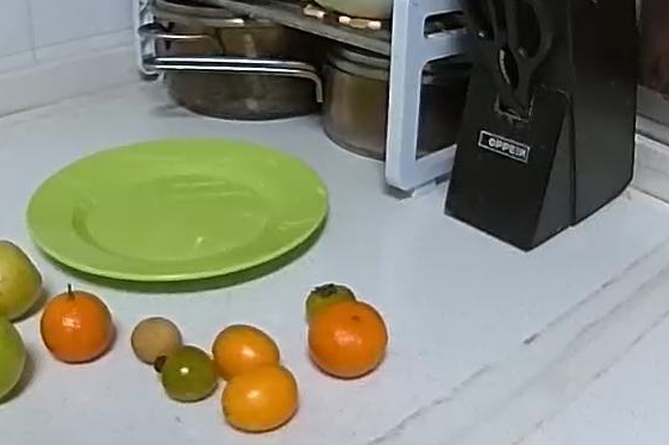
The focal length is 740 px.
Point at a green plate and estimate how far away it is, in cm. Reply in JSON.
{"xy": [173, 210], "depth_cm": 55.8}
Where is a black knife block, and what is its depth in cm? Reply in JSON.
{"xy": [537, 173], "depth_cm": 47.9}
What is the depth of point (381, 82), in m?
0.600
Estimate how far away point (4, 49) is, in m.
0.750
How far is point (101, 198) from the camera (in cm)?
57.2
